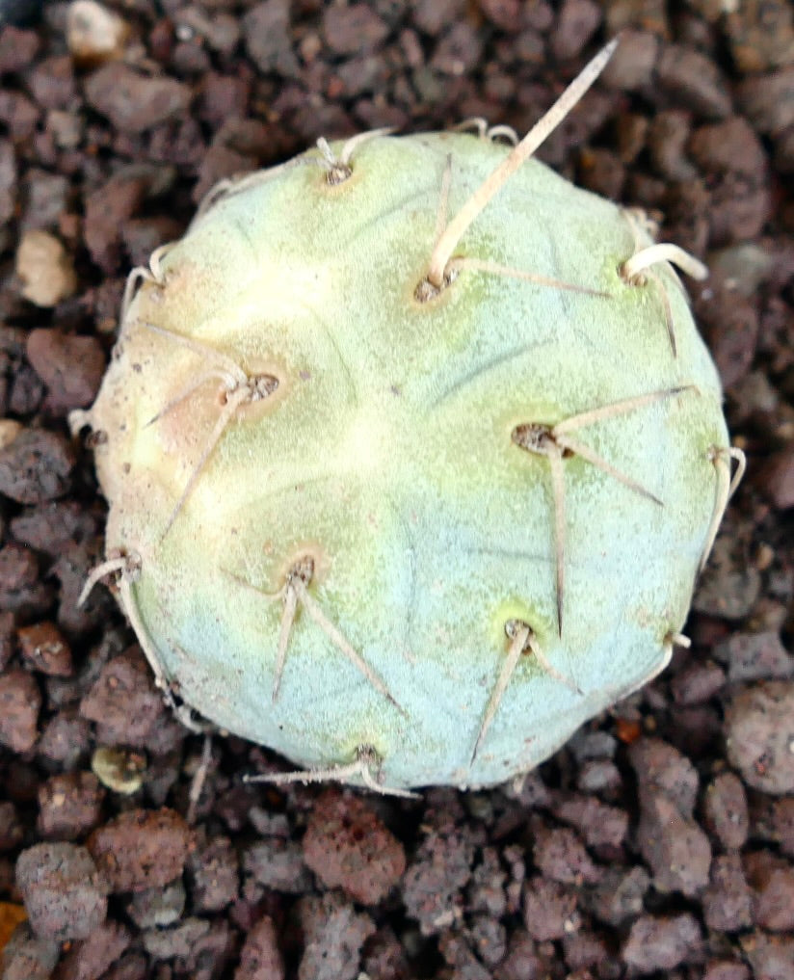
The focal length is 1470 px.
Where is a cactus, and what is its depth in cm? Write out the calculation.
Position in the image: (410, 458)
Endpoints: (323, 775), (611, 46)
Apparent size = sqrt((611 - 323)**2 + (775 - 46)**2) = 784 px
Real size ~ 4.3 cm
Distance from the camera = focal length * real size / apparent size = 1470 * 4.3 / 784 = 8.1 cm
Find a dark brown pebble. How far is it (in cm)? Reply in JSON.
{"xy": [352, 848], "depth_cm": 9.4}
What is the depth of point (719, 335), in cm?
11.0
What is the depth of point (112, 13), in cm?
11.2
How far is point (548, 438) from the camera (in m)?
0.076
